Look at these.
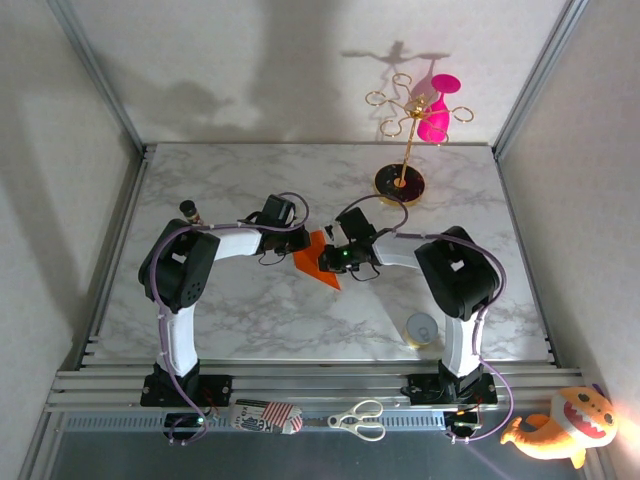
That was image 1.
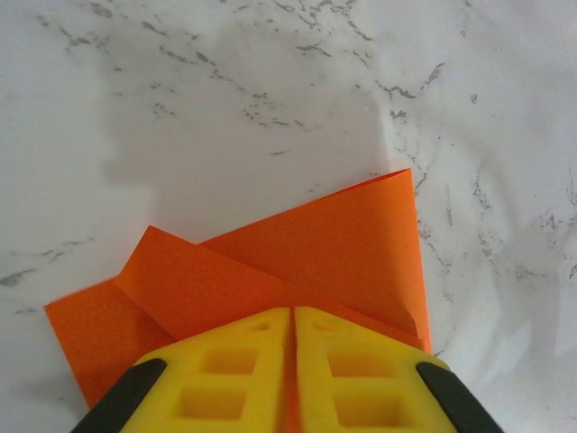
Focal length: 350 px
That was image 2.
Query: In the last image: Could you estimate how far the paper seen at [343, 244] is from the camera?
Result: approximately 9.7 cm
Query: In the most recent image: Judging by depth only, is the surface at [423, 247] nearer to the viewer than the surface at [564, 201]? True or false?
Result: true
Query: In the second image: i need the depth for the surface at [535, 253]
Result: approximately 16.1 cm
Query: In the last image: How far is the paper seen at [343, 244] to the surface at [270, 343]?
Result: approximately 3.7 cm
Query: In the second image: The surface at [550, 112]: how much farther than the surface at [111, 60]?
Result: approximately 8.8 cm
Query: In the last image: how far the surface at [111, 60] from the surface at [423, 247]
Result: approximately 10.3 cm
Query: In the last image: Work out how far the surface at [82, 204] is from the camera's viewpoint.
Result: approximately 6.6 cm
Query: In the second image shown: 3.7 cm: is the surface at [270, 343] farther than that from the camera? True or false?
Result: true
